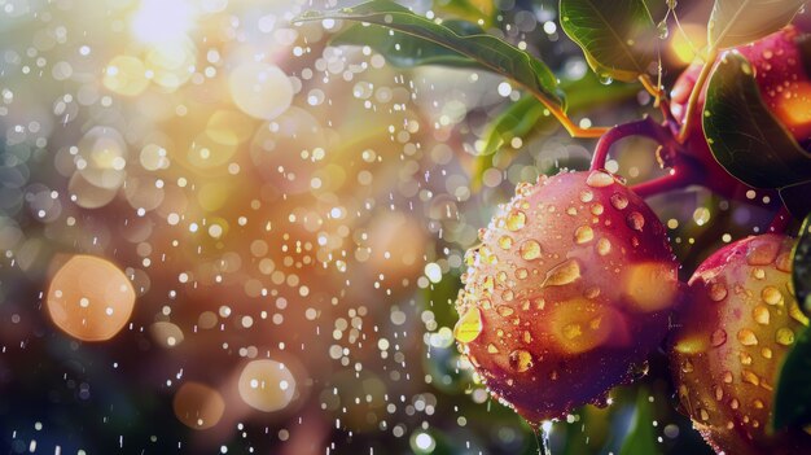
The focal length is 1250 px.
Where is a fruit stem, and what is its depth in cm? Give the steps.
Position in the image: (696, 95)
Endpoints: (679, 143), (714, 48)
Apparent span = √((714 − 679)² + (143 − 48)²) = 101 px
Real span ≈ 2.9 cm
Distance = focal length × real span / apparent span = 1250 × 2.9 / 101 = 35.9 cm
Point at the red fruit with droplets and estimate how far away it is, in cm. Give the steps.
Position in the image: (565, 293)
Endpoints: (511, 405), (619, 182)
Apparent span = √((619 − 511)² + (405 − 182)²) = 248 px
Real span ≈ 6.8 cm
Distance = focal length × real span / apparent span = 1250 × 6.8 / 248 = 34.3 cm
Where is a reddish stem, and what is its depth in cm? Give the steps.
Position in the image: (625, 132)
Endpoints: (591, 160), (663, 126)
Apparent span = √((663 − 591)² + (160 − 126)²) = 80 px
Real span ≈ 2.3 cm
Distance = focal length × real span / apparent span = 1250 × 2.3 / 80 = 35.9 cm
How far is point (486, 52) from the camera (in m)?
0.391
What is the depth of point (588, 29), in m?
0.367
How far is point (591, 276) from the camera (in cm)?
33.7
